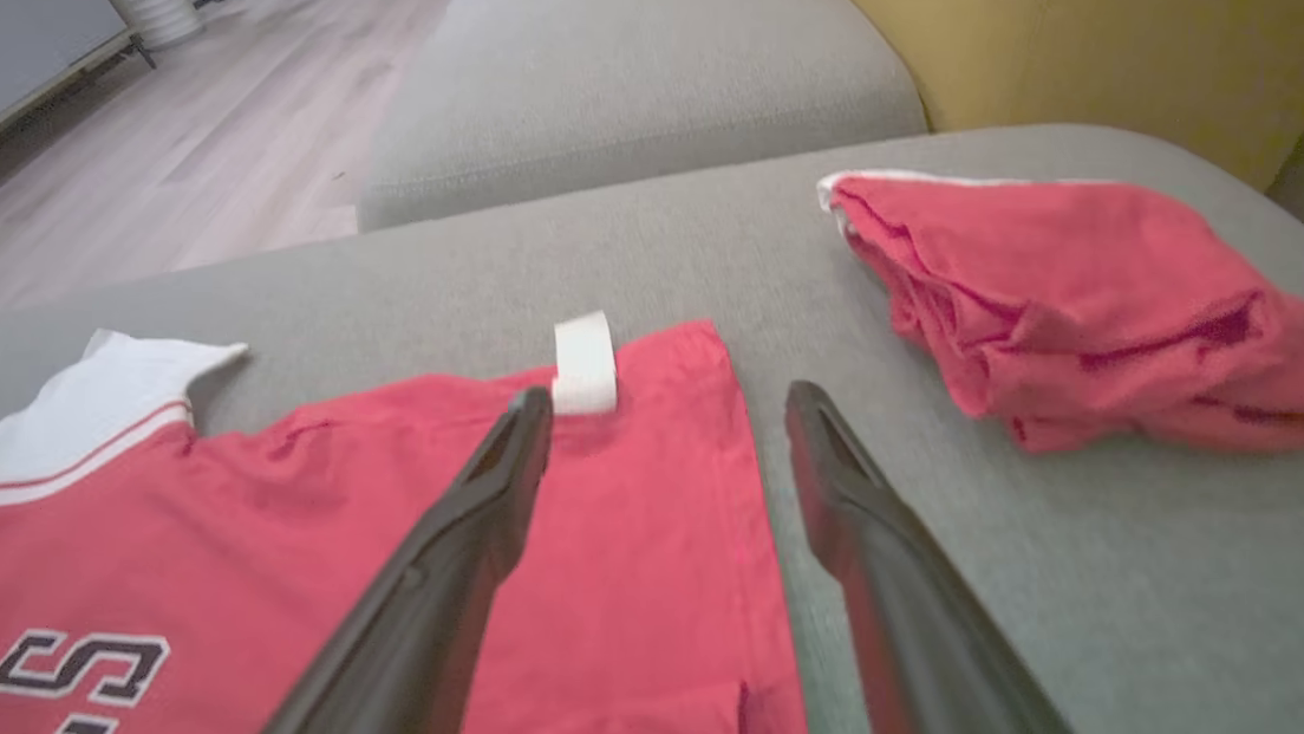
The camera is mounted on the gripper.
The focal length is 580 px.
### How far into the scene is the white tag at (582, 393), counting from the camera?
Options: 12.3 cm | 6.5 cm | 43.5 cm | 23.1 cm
23.1 cm

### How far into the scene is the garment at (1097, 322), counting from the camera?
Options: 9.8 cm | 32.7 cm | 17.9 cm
17.9 cm

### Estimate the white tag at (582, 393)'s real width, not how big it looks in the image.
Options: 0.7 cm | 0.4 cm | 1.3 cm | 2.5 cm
2.5 cm

